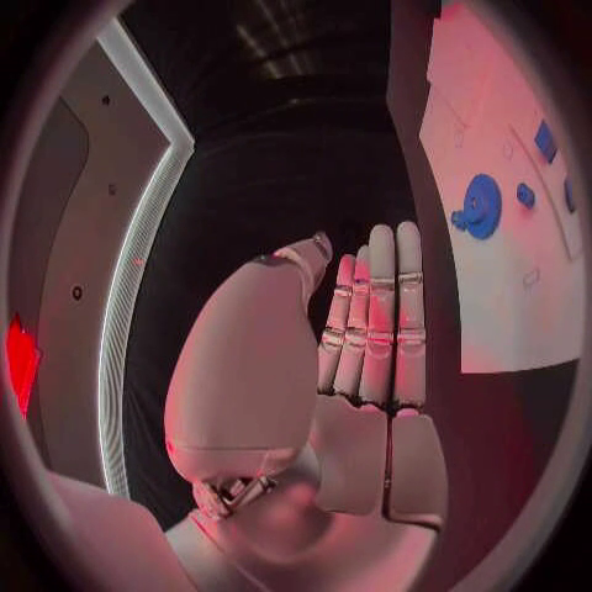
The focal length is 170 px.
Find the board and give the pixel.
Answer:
[493, 284]

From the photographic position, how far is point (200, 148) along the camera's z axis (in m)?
1.22

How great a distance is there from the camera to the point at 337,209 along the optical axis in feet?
2.21

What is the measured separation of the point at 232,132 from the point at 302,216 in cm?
107.0

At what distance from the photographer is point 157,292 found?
981mm

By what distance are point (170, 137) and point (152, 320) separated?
135.6 centimetres

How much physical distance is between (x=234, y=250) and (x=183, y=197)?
842 millimetres

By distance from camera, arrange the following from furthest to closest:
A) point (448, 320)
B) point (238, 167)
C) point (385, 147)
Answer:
point (238, 167) → point (385, 147) → point (448, 320)

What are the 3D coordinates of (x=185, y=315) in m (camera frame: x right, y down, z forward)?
(-0.654, 0.083, 0.842)

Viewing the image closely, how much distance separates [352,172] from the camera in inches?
27.09

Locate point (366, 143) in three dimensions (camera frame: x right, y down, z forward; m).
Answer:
(0.363, -0.650, 0.696)

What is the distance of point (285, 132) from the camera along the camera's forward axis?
0.89 metres

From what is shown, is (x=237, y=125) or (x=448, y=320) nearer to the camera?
(x=448, y=320)

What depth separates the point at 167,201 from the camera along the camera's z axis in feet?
3.90

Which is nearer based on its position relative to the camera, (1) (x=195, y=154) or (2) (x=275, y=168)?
(2) (x=275, y=168)

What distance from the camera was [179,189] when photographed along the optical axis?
1.16 meters

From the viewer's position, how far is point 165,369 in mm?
828

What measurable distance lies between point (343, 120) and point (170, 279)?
1385 millimetres
